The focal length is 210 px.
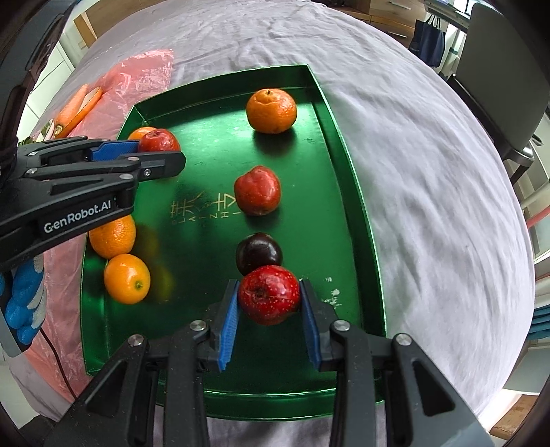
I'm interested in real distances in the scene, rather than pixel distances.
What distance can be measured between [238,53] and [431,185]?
333mm

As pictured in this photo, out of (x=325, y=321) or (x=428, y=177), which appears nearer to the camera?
(x=325, y=321)

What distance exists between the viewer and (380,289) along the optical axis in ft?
0.32

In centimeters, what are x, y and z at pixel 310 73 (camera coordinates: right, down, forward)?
(4.2, -16.0, 16.9)

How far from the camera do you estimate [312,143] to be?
171mm

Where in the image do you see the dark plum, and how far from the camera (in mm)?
(259,253), 121 mm

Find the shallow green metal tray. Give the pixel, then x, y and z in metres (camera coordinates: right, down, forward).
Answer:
(347, 179), at (0.053, -0.035, 0.134)

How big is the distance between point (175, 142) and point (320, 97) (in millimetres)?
129

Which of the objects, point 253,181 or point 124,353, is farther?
point 253,181

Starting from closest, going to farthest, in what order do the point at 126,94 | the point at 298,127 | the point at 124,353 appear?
the point at 124,353, the point at 298,127, the point at 126,94

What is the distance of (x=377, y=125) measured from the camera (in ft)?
0.54

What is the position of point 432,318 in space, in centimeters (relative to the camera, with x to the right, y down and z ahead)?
(11.3, 6.1, 10.4)

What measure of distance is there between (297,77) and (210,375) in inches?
11.43

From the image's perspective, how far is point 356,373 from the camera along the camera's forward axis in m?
0.05

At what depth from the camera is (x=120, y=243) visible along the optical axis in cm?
13.5

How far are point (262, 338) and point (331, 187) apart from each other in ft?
0.39

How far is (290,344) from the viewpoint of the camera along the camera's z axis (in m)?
0.12

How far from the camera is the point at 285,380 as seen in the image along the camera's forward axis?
11.1cm

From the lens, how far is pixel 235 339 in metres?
0.12
